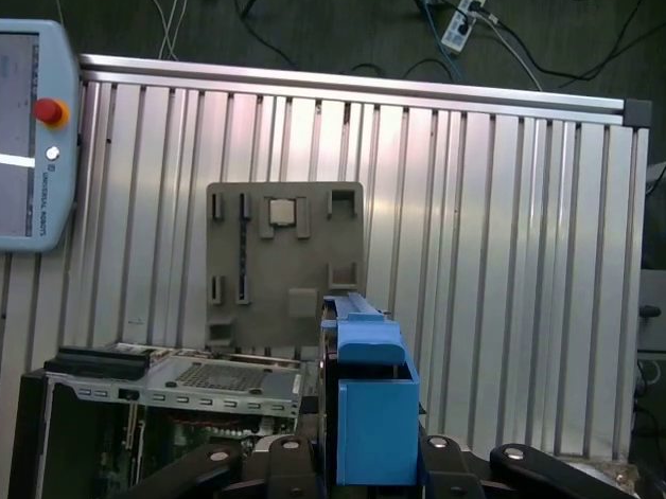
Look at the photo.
[request] Pick the nearer of the power strip near <456, 22> and point <389, 450>. Answer in a sentence.
[reply] I'd say point <389, 450>.
[request] From the camera's point of view, is the disk near <373, 420> more than 8 cm away? Return a boolean.
[reply] True
[request] Say whether point <23, 217> is located less than 80 cm from the camera that shot this. Return a boolean.
[reply] True
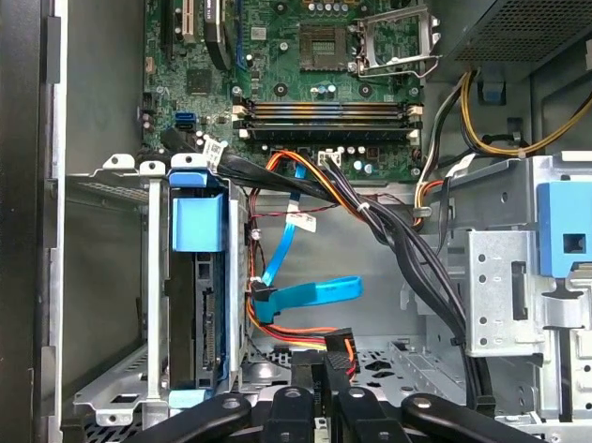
[request] Pick the nearer of point <423, 317> and the black plug near <332, 341>. Answer in a sentence.
[reply] I'd say the black plug near <332, 341>.
[request] From the camera's point of view, is point <280, 406> more than 7 cm away? Return a boolean.
[reply] True
[request] Say whether point <30, 418> is located less than 36 cm from the camera that shot this. Return a boolean.
[reply] True
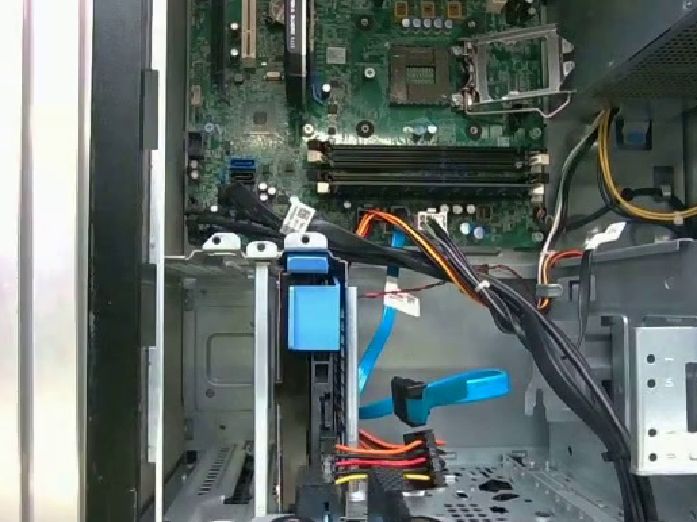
[request] Pick the nearer of point <665, 288> and point <417, 138>. Answer in a sentence.
[reply] I'd say point <665, 288>.
[request] From the camera's point of view, is the drive cage near <215, 359> more than 56 cm away? Return a boolean.
[reply] False
[request] Say whether point <202, 350> is located less than 80 cm from the camera that shot this. Return a boolean.
[reply] True
